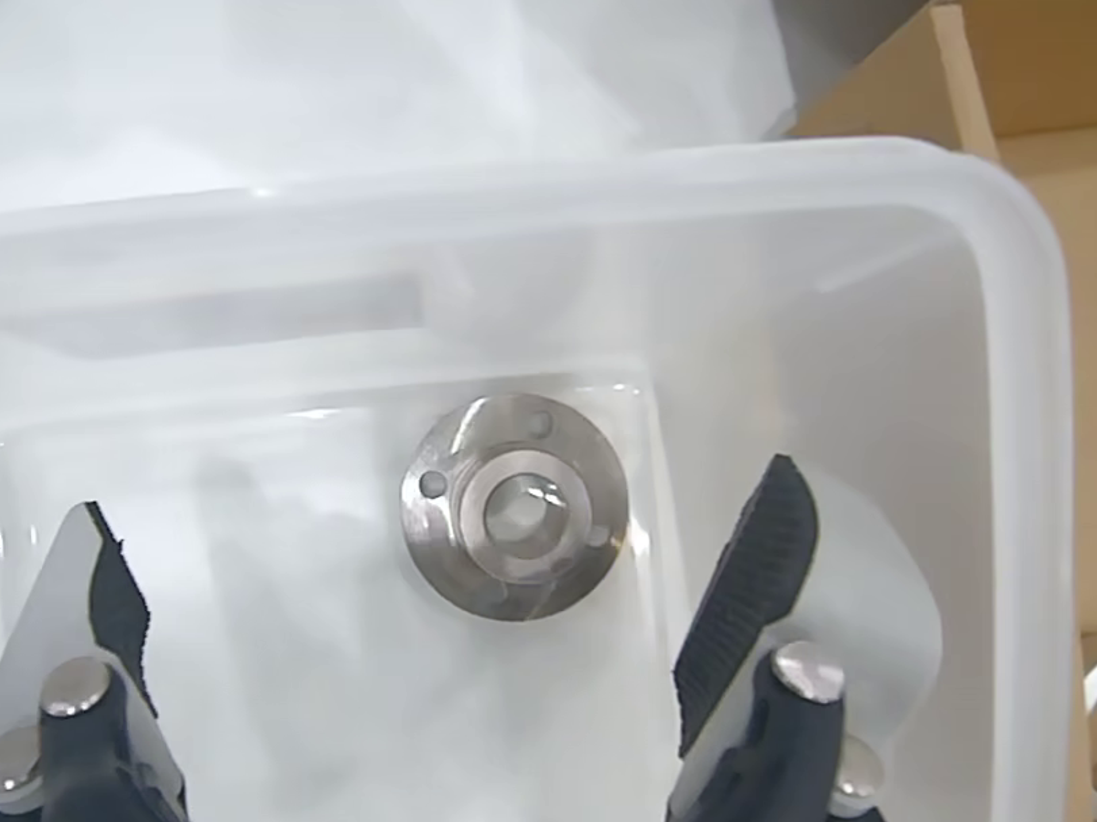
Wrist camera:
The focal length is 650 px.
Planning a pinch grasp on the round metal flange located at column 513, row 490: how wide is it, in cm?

6.0

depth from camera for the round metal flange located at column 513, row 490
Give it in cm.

17.3

